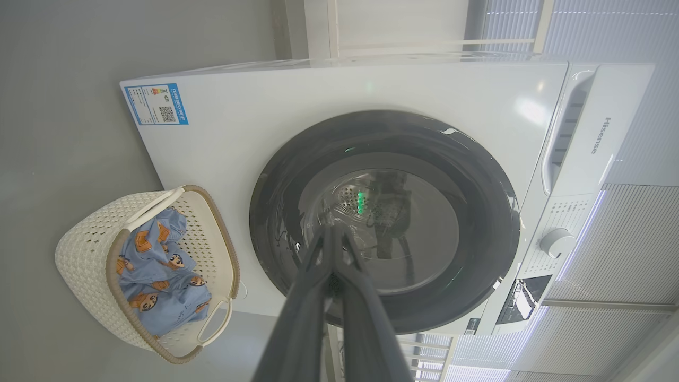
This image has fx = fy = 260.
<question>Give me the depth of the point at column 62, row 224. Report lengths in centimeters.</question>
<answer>34.1 cm</answer>
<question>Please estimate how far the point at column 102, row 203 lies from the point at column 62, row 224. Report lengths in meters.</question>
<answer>0.064 m</answer>
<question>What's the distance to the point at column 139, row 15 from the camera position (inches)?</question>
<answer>17.9 in</answer>
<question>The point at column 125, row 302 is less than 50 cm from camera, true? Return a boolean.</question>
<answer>true</answer>
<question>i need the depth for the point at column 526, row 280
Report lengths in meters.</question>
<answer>0.503 m</answer>
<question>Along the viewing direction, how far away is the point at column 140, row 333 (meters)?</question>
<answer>0.339 m</answer>
